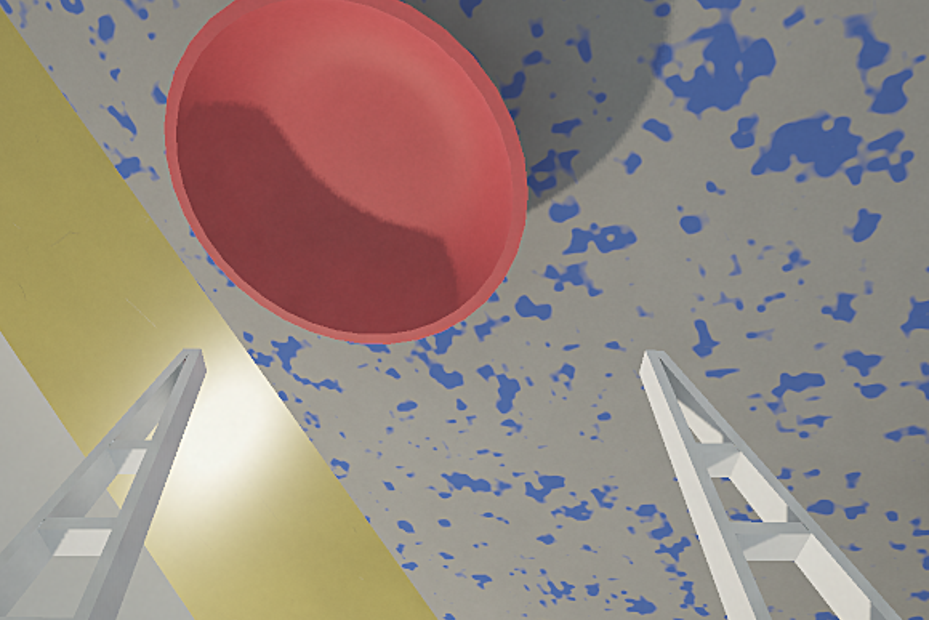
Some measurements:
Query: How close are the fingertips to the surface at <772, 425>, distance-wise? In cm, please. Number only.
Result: 11.2
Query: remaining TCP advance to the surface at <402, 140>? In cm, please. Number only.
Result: 6.0
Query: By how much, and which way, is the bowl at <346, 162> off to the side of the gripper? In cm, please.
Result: left by 1.9
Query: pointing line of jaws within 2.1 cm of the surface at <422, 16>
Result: no
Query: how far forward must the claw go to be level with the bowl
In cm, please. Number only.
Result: 6.4
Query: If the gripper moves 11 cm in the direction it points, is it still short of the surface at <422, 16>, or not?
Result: no
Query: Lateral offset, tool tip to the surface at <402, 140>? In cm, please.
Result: left by 0.5
